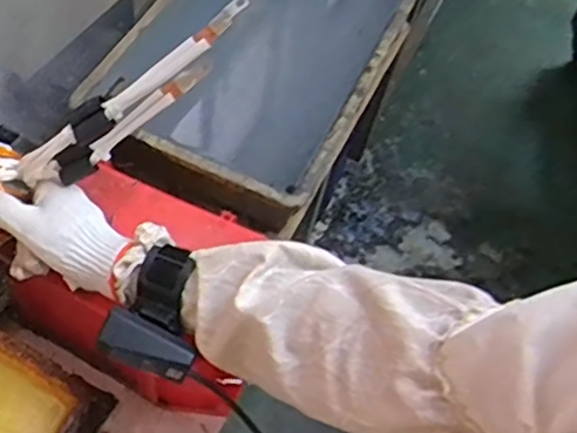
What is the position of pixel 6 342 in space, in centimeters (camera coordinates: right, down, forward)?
(-24.7, 11.2, 55.2)

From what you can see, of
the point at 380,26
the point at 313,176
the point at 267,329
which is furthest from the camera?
the point at 380,26

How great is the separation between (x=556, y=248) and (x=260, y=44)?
1377 mm

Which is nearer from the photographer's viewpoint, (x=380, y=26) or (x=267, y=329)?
(x=267, y=329)

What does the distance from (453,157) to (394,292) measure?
5.662 feet

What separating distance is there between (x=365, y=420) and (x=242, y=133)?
457mm

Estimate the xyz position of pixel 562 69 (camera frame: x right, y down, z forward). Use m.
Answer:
(0.834, -0.479, 2.352)

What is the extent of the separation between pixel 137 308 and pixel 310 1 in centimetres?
57.2

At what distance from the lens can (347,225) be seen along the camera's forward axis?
1831 millimetres

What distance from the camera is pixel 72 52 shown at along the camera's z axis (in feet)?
2.799

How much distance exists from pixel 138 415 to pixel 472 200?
1498 mm

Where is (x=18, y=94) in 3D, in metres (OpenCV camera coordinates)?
(-0.294, -0.133, 0.669)

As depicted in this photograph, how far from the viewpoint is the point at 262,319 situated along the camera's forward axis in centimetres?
43.5

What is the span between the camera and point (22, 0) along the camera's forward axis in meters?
0.851

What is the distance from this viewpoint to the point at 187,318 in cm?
48.5

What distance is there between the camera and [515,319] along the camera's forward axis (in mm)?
358

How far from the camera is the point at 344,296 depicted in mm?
429

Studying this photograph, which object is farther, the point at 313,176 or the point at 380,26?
the point at 380,26

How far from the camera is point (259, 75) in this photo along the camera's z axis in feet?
2.741

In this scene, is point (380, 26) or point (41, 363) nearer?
point (41, 363)

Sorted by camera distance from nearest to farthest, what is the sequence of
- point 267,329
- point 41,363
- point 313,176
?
1. point 267,329
2. point 41,363
3. point 313,176

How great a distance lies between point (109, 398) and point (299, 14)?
1.814 feet

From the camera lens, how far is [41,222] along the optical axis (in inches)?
19.37
